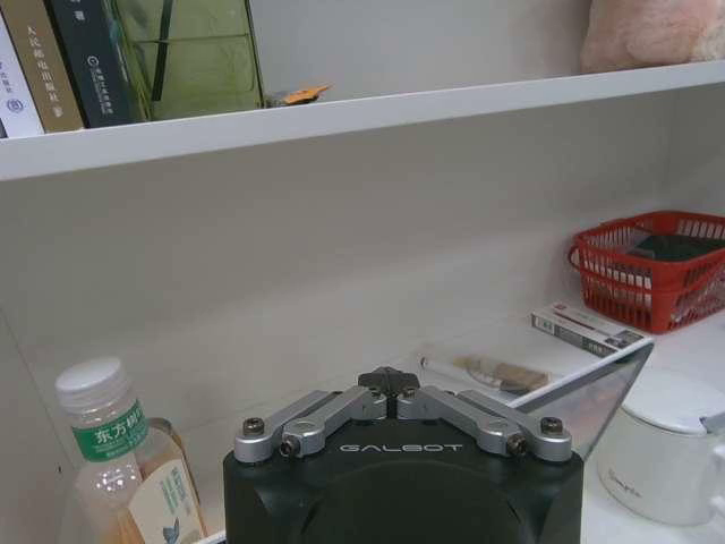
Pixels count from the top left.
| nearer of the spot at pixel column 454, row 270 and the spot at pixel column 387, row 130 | spot at pixel column 387, row 130 |
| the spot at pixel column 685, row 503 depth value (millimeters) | 346 |
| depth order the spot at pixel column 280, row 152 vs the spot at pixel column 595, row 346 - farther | spot at pixel column 595, row 346 |
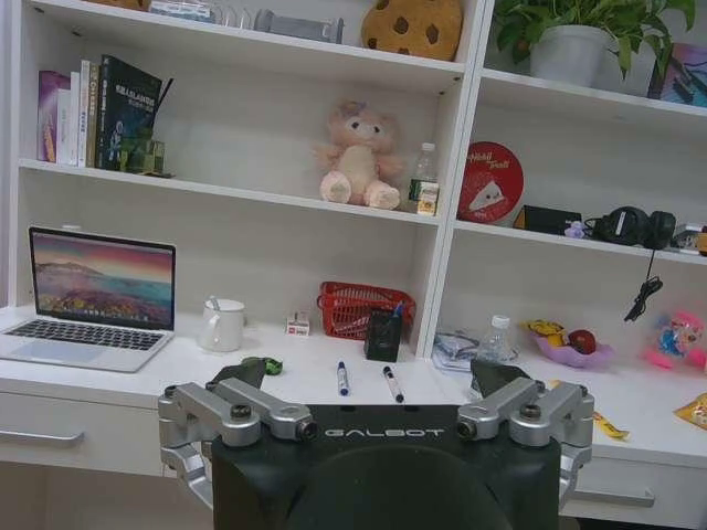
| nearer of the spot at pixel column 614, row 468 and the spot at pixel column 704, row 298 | spot at pixel column 614, row 468 |
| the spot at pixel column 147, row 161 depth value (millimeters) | 1072 |
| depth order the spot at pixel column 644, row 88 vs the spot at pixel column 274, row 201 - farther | spot at pixel column 644, row 88 |
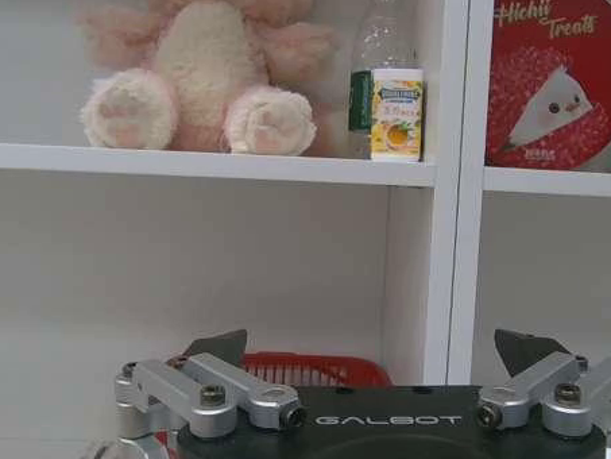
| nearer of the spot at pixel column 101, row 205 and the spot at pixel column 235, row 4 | spot at pixel column 235, row 4 |
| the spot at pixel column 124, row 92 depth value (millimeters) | 416 |
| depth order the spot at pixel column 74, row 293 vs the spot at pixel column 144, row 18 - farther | spot at pixel column 74, row 293 |
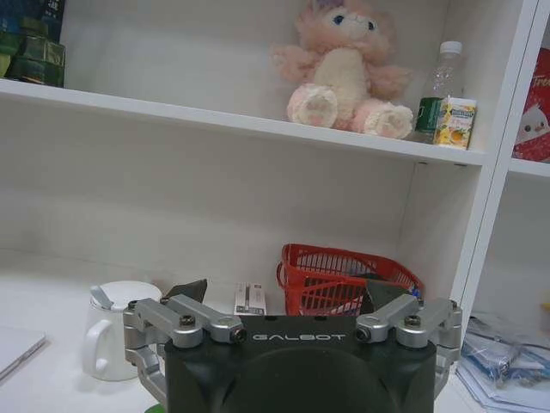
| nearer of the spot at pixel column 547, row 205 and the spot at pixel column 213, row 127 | spot at pixel column 213, row 127 |
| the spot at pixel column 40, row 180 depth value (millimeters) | 733 |
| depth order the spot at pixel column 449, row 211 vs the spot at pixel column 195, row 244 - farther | spot at pixel column 195, row 244 |
